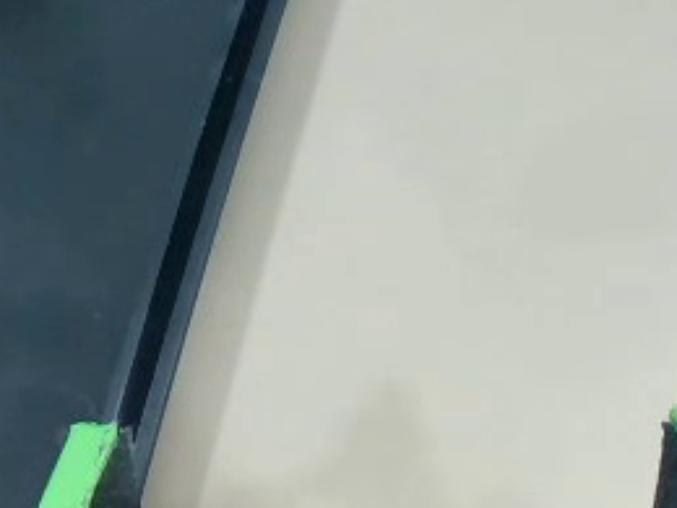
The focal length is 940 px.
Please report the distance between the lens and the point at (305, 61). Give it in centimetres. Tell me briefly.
Around 26.7 cm.
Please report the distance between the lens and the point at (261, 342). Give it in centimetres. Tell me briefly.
Around 25.0 cm.
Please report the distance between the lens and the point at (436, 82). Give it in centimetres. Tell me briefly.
Around 26.5 cm.
